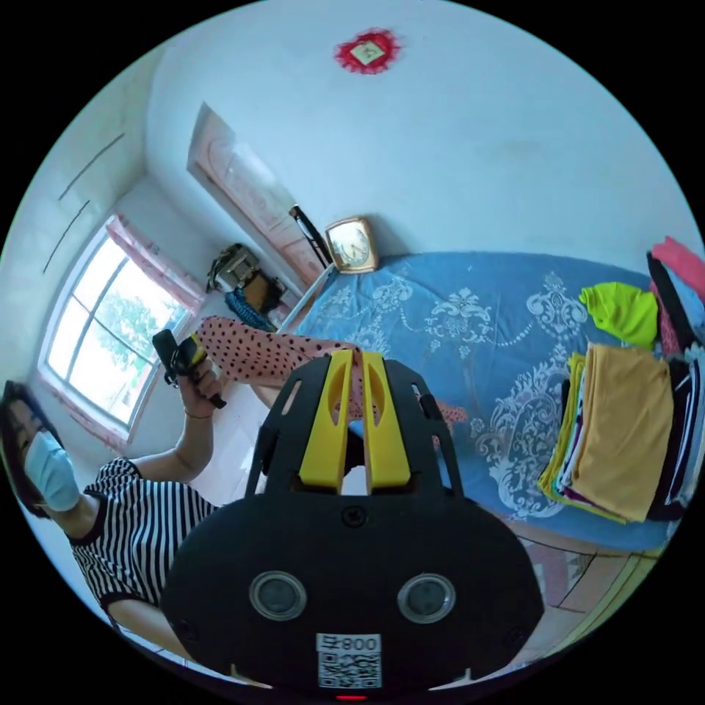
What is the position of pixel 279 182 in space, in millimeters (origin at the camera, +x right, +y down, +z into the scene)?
(-539, -1237, 1081)

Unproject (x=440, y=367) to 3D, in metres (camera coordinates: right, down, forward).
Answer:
(0.281, 0.031, 0.645)

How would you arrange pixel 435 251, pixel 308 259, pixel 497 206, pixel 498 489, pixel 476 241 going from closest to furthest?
1. pixel 498 489
2. pixel 497 206
3. pixel 476 241
4. pixel 435 251
5. pixel 308 259

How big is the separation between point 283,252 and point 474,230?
1.867 metres

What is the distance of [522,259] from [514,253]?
2.25 inches

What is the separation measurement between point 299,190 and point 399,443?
147.4 cm

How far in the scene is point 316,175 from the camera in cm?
86.9

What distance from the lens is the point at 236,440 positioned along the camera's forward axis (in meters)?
1.945

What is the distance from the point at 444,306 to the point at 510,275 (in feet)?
1.043

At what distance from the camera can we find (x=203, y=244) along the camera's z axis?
213.4 cm

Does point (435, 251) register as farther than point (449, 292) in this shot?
Yes

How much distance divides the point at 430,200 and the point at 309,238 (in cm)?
97.5

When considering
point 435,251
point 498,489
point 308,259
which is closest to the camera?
point 498,489

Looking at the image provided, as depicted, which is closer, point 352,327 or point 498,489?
point 498,489

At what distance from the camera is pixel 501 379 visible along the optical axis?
51.0cm

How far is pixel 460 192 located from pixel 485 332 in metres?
0.597

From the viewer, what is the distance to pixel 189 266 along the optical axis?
2.095m

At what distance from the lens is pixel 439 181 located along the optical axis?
62.6 centimetres

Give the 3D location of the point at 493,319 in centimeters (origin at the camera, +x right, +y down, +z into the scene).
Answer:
(48.1, -13.7, 62.1)

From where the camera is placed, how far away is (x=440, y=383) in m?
0.618

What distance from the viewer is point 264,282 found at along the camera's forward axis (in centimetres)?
236.6

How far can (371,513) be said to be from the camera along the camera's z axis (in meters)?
0.045

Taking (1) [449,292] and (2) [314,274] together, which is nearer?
(1) [449,292]
